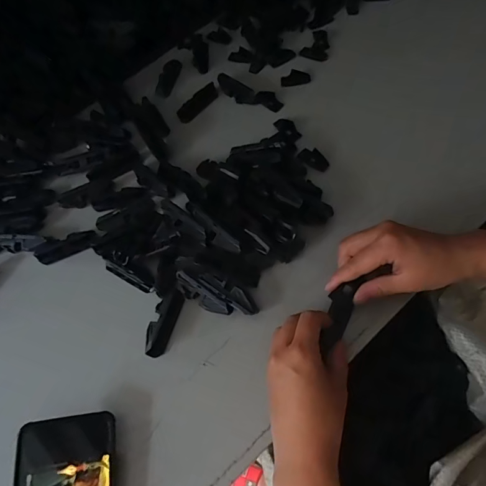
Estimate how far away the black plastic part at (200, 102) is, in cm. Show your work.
Edge pixels: (179, 119), (215, 86)
True span ≈ 7.0 cm
Span in the image = √((215 - 179)² + (119 - 86)²) = 49 px
Focal length ≈ 380 px
Depth = focal length · true span / span in the image = 380 · 7.0 / 49 = 54.3 cm
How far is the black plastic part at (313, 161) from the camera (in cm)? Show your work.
Edge pixels: (302, 149), (326, 170)
True span ≈ 4.0 cm
Span in the image = √((326 - 302)² + (170 - 149)²) = 32 px
Depth = focal length · true span / span in the image = 380 · 4.0 / 32 = 47.5 cm
